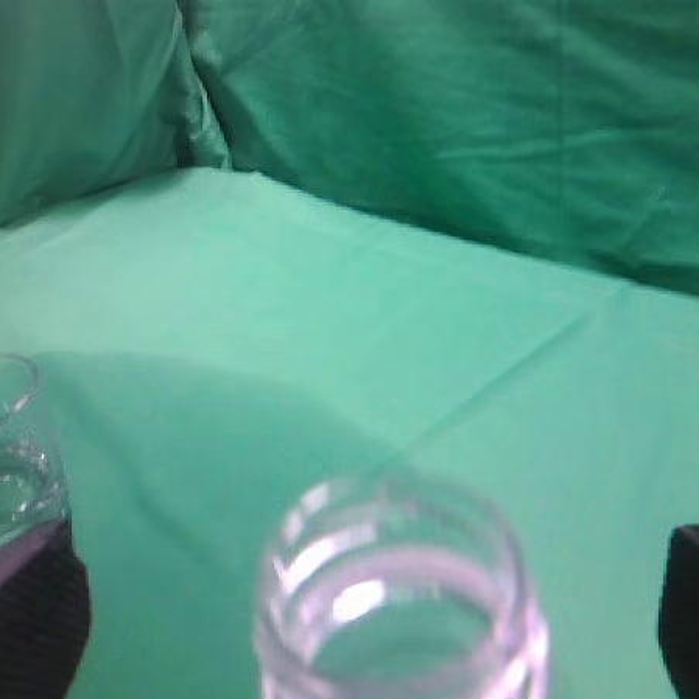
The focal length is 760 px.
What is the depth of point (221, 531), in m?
0.388
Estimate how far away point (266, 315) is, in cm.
61.3
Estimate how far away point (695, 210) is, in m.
0.480
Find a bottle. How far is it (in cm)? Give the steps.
Location: (400, 631)
Endpoints: (256, 610), (540, 610)
Size in pixels = 540 - 256 = 284 px
True size ≈ 12.0 cm
Distance from the camera = focal length · true size / size in pixels = 760 · 12.0 / 284 = 32.1 cm
